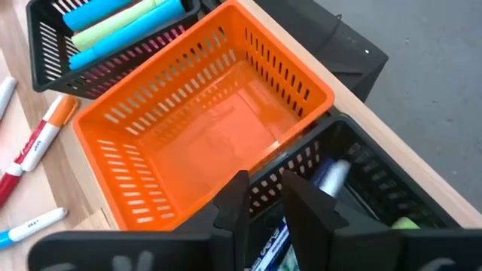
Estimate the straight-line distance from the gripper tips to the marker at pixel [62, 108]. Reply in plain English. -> It measures 0.242 m.
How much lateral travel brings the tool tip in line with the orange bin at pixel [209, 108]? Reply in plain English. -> It comes to 0.039 m to the left.
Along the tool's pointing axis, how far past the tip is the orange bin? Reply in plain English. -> I'd say 0.118 m.
